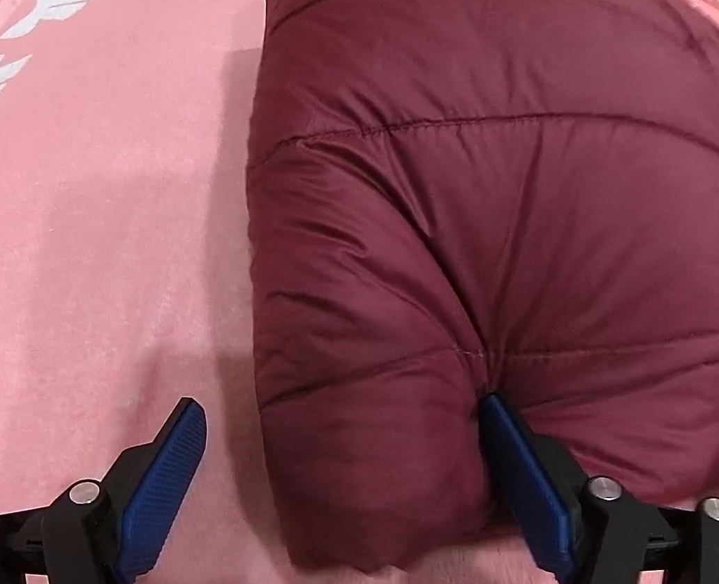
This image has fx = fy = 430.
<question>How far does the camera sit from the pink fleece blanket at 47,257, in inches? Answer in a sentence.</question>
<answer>From where the picture was taken, the pink fleece blanket at 47,257 is about 6in away.</answer>
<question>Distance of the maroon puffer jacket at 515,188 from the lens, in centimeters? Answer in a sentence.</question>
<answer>The maroon puffer jacket at 515,188 lies at roughly 10cm from the camera.</answer>
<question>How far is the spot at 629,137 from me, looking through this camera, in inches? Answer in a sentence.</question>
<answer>The range from the camera to the spot at 629,137 is 4in.</answer>
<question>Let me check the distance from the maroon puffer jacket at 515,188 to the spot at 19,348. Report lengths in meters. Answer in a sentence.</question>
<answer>Measured in 3D, the distance from the maroon puffer jacket at 515,188 to the spot at 19,348 is 0.19m.</answer>
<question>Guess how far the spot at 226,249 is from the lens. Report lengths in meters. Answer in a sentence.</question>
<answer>From the viewpoint of this photo, the spot at 226,249 is 0.16m away.</answer>
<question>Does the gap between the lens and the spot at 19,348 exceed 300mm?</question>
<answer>No</answer>
